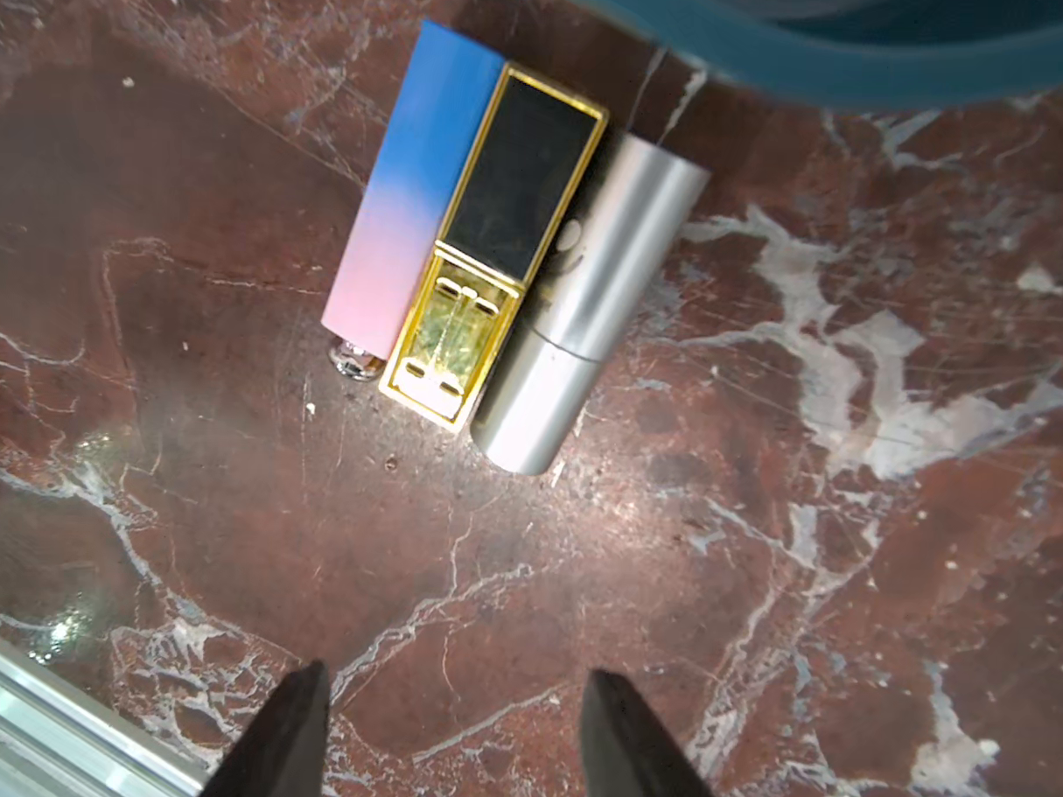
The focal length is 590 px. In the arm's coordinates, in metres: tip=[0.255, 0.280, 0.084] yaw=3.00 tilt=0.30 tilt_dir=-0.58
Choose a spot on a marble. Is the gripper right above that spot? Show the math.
Marble: pixel (916, 518)
Going straight down, the gripper lands at: (530, 459)
Gap right in the image ≈ 0.094 m
Gap up in the image ≈ -0.002 m
Image right, in the arm's axes = (cos(yaw), sin(yaw)) = (cos(3.00), sin(3.00)) = (-0.990, 0.141)
Image up, in the arm's axes = (-sin(yaw), cos(yaw)) = (-0.141, -0.990)
Move = gap right · image right + gap up · image up = 0.094 · (-0.990, 0.141) + (-0.002) · (-0.141, -0.990) = (-0.093, 0.015) m
New position = tip + move = (0.255, 0.280) + (-0.093, 0.015) = (0.162, 0.295) m
Distance to move = √((-0.093)² + 0.015²) = 0.094 m
Lined up (within 0.02 m)? 0.094 ≥ 0.02, so no
